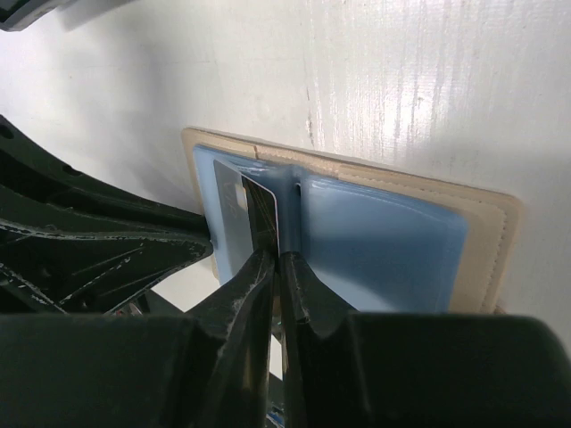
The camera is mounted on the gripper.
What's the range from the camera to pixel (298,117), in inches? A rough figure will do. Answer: 5in.
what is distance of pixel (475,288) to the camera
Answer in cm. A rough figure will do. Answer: 12cm.
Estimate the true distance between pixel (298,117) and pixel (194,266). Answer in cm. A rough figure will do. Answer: 16cm.
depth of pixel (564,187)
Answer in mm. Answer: 91mm.
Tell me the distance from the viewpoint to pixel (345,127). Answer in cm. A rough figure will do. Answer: 13cm.
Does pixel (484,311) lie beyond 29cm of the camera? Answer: No.
